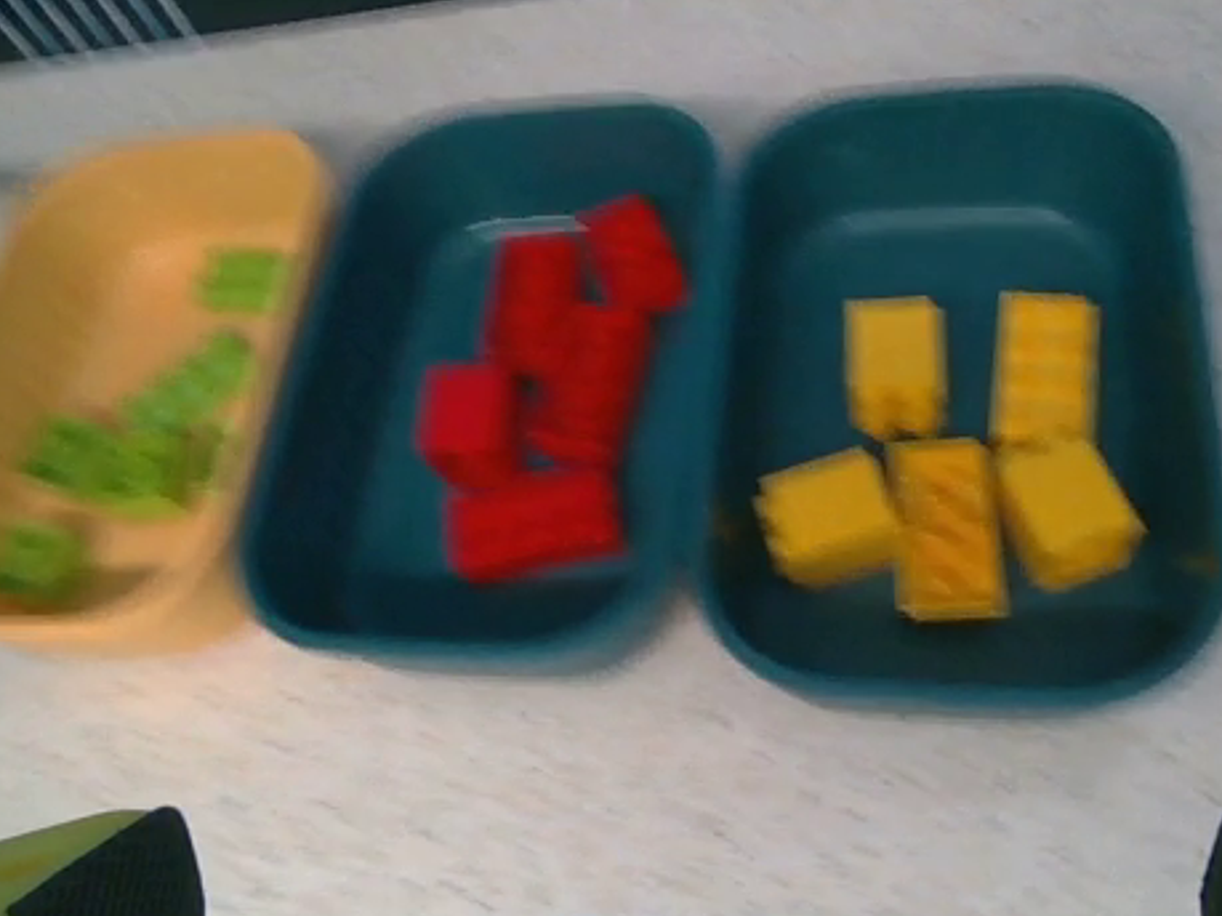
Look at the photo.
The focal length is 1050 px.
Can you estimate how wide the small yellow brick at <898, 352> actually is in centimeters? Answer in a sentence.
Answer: That'd be about 3.5 cm.
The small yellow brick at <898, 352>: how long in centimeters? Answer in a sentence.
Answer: I'd guess 5.1 cm.
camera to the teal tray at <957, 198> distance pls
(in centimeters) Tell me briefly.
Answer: Maybe 44.5 cm.
